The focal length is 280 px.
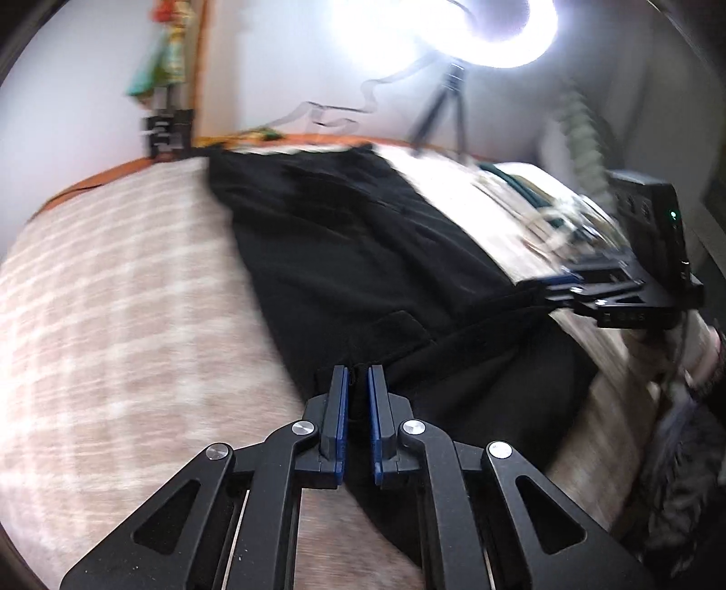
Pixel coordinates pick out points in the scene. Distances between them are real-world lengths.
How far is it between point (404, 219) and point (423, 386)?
5.85 inches

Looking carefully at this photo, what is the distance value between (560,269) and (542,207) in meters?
0.091

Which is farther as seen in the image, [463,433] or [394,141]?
[394,141]

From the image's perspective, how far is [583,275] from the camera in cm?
18.1

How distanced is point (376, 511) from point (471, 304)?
0.144 m

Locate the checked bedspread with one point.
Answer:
[114,317]

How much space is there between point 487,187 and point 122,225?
0.484 metres

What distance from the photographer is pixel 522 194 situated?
1.089 feet

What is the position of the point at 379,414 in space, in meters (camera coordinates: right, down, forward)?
(0.006, 0.035, 0.082)

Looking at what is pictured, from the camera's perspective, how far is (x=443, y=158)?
48.6cm

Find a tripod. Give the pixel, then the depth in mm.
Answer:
[454,80], 366 mm

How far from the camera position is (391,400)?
0.298 ft

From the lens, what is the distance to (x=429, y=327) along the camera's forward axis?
0.554ft

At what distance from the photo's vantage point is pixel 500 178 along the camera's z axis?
1.185ft

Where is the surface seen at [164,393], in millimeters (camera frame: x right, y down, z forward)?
(-102, 48, 116)

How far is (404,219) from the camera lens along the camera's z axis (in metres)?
0.232

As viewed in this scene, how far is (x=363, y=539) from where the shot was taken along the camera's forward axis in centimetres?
9.2

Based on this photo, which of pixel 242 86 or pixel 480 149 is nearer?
pixel 242 86

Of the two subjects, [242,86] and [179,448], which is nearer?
[179,448]

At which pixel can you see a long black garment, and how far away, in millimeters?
(363,254), 203 millimeters
